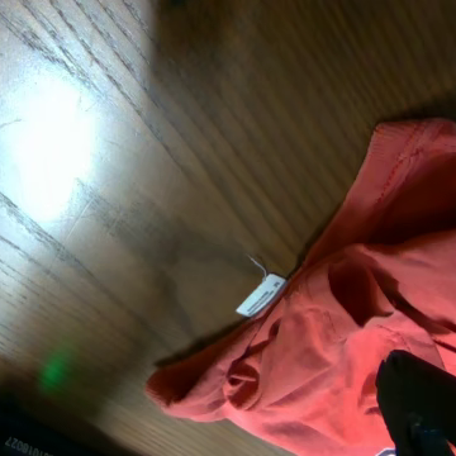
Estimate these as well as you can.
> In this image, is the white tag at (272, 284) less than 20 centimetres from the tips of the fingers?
Yes
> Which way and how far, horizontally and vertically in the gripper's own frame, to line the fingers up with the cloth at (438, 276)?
Right 10.9 centimetres, down 2.2 centimetres
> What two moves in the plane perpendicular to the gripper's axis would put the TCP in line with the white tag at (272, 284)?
Right 4.6 centimetres, down 4.6 centimetres
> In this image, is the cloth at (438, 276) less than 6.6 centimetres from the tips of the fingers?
No
